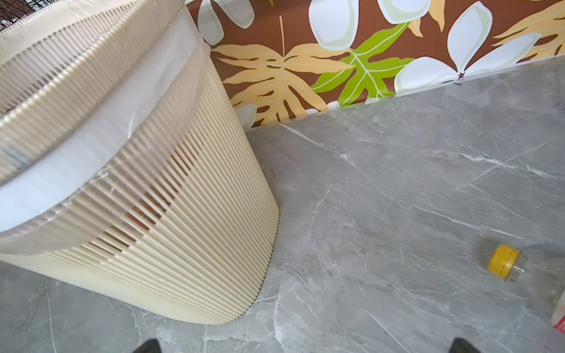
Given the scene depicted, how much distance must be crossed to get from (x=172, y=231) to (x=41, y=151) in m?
0.101

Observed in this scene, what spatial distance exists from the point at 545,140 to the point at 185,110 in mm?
447

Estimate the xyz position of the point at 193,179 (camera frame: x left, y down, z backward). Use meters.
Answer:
(0.074, 0.003, -0.243)

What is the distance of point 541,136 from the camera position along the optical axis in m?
0.364

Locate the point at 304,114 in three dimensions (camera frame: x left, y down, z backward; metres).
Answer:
(-0.048, -0.120, -0.601)

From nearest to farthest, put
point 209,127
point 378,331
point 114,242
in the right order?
1. point 114,242
2. point 209,127
3. point 378,331

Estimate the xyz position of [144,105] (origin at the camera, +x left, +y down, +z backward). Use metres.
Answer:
(0.089, -0.043, -0.194)

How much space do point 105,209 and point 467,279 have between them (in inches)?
13.59

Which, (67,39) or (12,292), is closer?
(67,39)

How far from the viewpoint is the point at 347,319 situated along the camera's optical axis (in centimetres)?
31.1

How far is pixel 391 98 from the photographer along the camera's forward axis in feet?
1.766

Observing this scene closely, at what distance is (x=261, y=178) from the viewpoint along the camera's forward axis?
1.254 feet

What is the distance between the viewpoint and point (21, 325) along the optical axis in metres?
0.483

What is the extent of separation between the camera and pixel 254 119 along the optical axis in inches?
24.55

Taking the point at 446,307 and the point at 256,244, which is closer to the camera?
the point at 446,307

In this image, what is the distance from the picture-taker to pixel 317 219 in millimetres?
409

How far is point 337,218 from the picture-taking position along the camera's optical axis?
1.306 feet

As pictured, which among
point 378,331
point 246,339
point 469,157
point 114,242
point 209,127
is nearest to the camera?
point 114,242

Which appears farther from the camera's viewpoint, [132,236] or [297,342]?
[297,342]

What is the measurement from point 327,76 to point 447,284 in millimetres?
386

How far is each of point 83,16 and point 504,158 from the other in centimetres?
53.5

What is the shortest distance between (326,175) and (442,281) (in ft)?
0.716

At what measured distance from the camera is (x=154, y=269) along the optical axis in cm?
23.6
